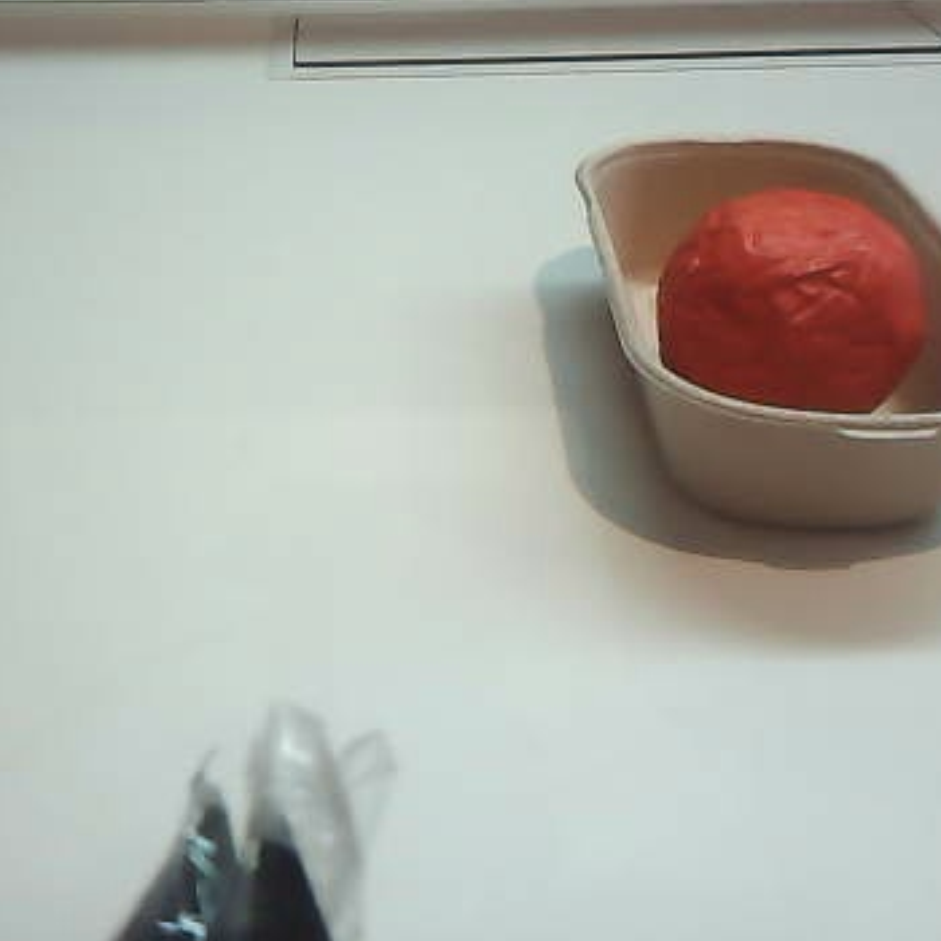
Input: how much further forward from the fingertips to the orange
Report lengths in metres. A rough figure will do.
Output: 0.24
Input: Distance of the paper lunchbox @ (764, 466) from the gripper fingertips? Report lengths in metres. A rough figure will do.
Output: 0.26
Input: The orange, left or right of the fingertips, and how much? Report lengths in metres. A rough figure will do. Positive means left.
Output: -0.13
